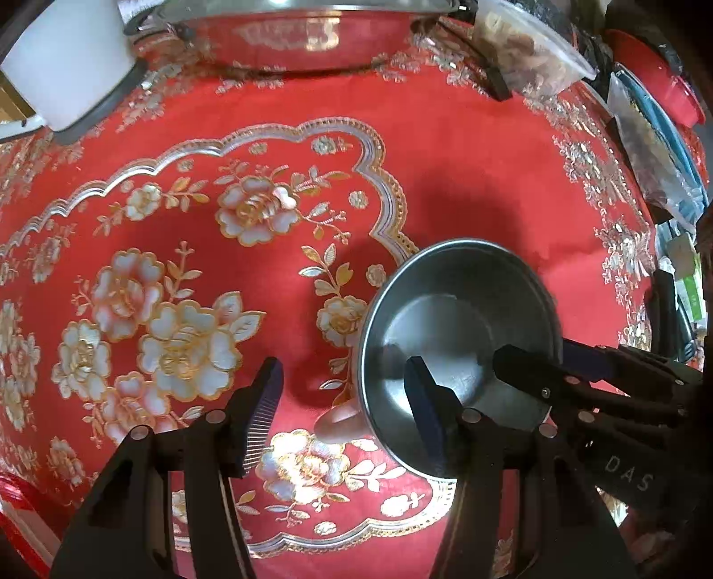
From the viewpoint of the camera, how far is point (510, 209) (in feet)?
0.54

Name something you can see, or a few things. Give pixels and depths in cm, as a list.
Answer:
- red floral tablecloth (468, 147): 17.3 cm
- metal bowl (450, 321): 13.7 cm

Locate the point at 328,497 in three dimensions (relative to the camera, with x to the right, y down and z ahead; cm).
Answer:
(-0.8, 11.3, 12.0)

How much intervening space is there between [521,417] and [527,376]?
2.3 centimetres

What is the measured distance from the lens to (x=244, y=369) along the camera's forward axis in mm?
130

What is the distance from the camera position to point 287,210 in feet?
0.48

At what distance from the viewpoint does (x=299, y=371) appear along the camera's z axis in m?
0.13

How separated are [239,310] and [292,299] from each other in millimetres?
28

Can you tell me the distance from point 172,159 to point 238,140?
0.05m

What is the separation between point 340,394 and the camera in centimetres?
13.2

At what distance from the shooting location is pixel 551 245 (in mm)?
165

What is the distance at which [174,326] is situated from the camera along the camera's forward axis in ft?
0.42

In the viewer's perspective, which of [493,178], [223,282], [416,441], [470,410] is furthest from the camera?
[493,178]

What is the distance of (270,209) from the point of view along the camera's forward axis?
147 mm

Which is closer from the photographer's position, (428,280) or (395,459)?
(395,459)

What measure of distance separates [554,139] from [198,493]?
0.37 meters

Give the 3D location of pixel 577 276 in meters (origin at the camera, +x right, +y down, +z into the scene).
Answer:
(0.192, -0.012, 0.163)
